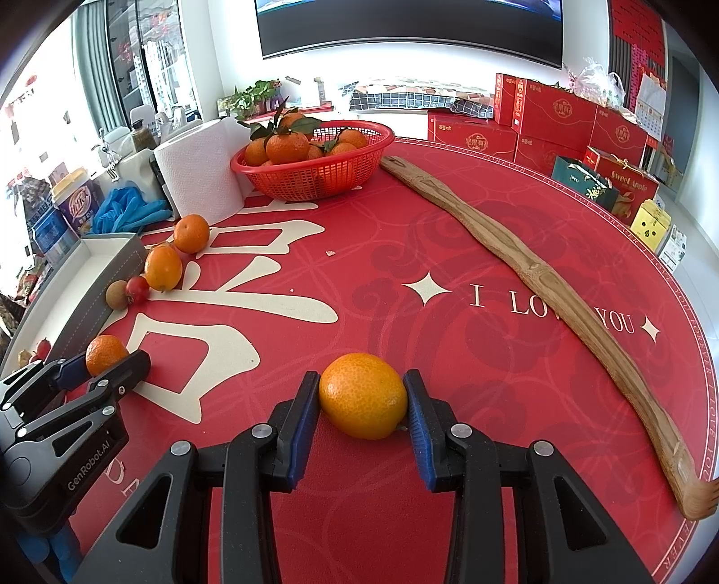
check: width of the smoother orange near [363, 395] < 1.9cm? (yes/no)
no
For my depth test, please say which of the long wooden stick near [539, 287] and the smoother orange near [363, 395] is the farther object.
My answer is the long wooden stick.
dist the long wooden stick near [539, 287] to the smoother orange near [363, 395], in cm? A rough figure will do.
I get 13cm.
